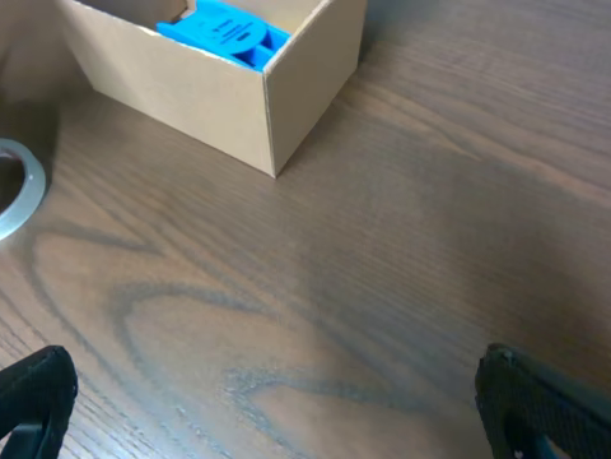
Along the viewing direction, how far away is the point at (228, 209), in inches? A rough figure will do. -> About 12in from the camera.
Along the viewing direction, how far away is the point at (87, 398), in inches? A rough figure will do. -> About 9in from the camera.
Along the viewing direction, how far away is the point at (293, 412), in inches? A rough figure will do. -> About 9in from the camera.
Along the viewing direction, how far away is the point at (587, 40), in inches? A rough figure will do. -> About 15in from the camera.
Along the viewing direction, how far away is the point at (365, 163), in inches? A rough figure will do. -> About 12in from the camera.
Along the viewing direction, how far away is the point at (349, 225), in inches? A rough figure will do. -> About 11in from the camera.
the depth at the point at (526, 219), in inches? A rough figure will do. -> Around 12in.
